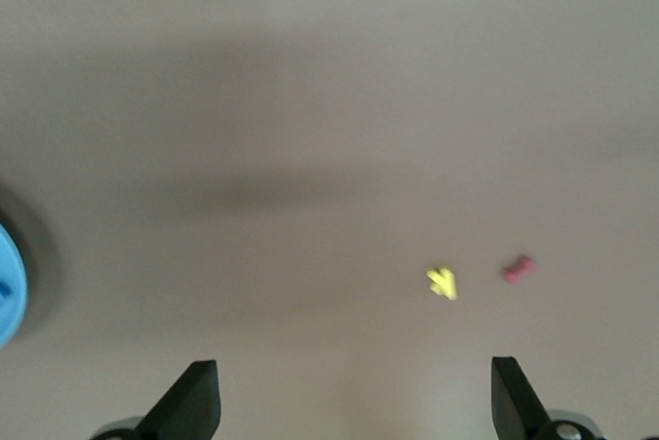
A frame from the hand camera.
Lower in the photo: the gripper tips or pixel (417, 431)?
Pixel (417, 431) is lower in the photo.
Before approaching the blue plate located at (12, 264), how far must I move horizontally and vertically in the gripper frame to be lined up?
It's 31.6 cm left and 2.7 cm down in the gripper's frame.
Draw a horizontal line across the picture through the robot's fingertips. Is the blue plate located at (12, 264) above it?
Yes.
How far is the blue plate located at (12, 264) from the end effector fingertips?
Close to 40.0 cm.
